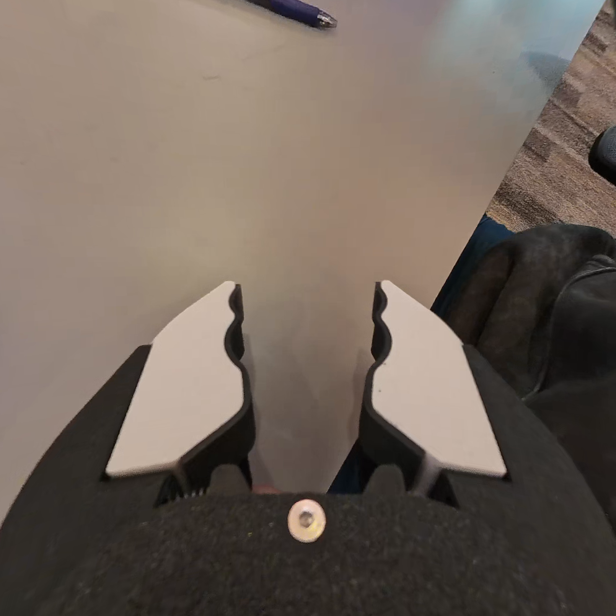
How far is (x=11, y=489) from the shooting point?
5.26 inches

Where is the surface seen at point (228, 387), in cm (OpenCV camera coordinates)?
(-2.0, 2.0, 7.7)

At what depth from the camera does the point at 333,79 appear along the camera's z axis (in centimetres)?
23.6

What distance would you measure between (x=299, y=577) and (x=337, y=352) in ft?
0.446

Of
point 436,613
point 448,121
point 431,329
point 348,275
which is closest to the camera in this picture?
point 436,613

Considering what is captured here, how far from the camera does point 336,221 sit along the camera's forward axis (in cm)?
20.2

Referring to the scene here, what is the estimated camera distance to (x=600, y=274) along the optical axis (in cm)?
26.8

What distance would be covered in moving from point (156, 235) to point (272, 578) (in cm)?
17.5

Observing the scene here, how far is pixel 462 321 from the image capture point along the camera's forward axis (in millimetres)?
313

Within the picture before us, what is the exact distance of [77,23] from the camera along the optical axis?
205mm

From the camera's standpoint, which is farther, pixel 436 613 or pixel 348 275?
pixel 348 275

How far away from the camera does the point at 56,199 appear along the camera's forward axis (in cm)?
17.1

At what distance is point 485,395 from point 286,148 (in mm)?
197

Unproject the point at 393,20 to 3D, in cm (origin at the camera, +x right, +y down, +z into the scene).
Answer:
(7.6, -25.5, 27.0)

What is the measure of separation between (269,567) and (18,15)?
0.327 m

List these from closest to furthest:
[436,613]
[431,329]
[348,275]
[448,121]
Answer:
[436,613]
[431,329]
[348,275]
[448,121]

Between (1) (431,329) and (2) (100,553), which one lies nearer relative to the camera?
(2) (100,553)

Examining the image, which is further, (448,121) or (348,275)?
(448,121)

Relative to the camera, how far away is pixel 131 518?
53 mm

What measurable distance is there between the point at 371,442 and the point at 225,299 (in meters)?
0.069

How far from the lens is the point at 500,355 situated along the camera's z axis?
0.899 ft

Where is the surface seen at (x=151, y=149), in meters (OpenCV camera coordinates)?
(-0.096, -0.098, 0.191)

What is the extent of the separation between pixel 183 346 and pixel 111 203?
0.442ft
